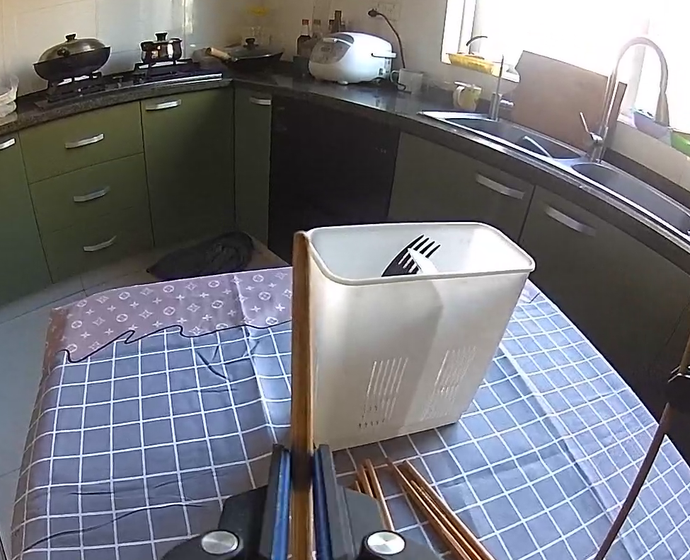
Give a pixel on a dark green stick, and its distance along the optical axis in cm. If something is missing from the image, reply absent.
absent
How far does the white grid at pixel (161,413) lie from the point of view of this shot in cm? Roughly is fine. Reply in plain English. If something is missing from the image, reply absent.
The camera is 32 centimetres from the white grid at pixel (161,413).
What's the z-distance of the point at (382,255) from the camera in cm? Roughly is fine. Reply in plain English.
It's about 29 centimetres away.
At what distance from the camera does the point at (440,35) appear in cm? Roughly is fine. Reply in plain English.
It's 150 centimetres away.
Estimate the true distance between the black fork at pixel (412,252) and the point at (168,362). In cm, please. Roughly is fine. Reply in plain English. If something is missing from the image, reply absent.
Best guess: 25 centimetres.
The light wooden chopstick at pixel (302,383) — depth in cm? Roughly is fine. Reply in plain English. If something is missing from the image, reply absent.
Approximately 13 centimetres.
